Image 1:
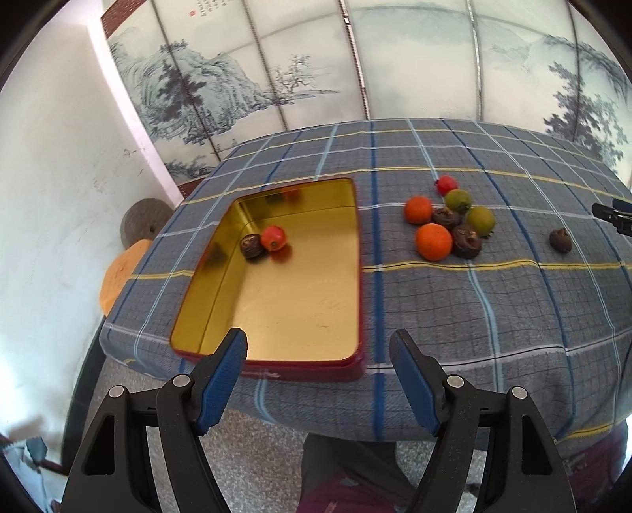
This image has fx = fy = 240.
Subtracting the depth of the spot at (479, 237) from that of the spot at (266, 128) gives 36.4 in.
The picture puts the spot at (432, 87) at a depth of 26.8 in.
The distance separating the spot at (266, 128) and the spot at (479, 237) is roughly 49.7 in.
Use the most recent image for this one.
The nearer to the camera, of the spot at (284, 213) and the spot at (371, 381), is the spot at (371, 381).
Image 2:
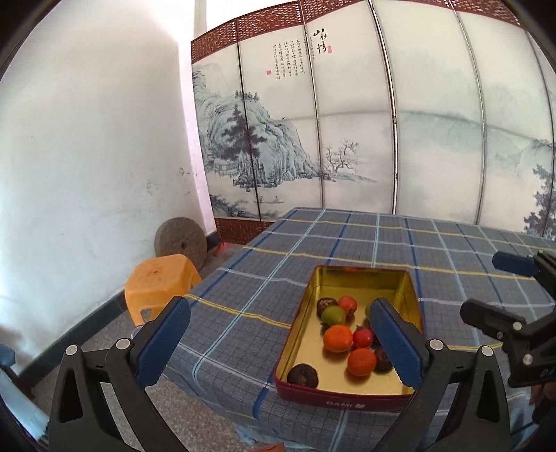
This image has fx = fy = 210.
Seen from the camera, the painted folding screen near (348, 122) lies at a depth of 39.1 in.
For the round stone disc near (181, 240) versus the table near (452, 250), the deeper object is the round stone disc.
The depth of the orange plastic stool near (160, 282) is 29.0 in.
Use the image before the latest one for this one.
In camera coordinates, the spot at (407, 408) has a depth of 6.1 in.
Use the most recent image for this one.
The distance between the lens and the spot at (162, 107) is 49.7 in.
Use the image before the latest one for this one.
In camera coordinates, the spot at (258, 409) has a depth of 7.6 in.
